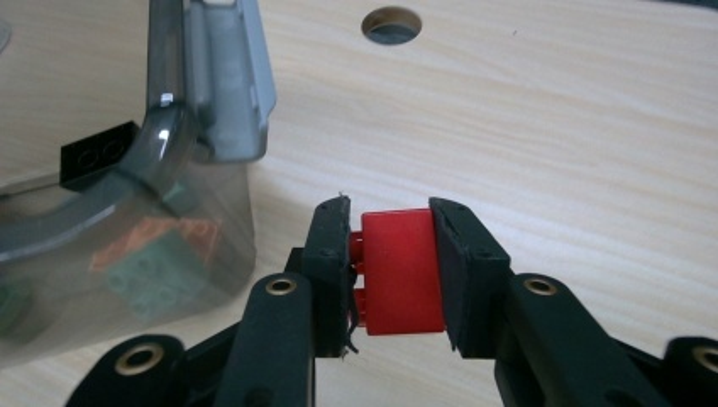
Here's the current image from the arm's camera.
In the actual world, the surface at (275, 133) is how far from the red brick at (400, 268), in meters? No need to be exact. 0.19 m
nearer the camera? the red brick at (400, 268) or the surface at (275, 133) The red brick at (400, 268)
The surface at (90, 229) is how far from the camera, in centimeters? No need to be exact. 8 cm
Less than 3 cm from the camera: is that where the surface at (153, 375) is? No
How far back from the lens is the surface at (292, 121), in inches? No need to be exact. 10 in
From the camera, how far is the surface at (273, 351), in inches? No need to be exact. 2 in
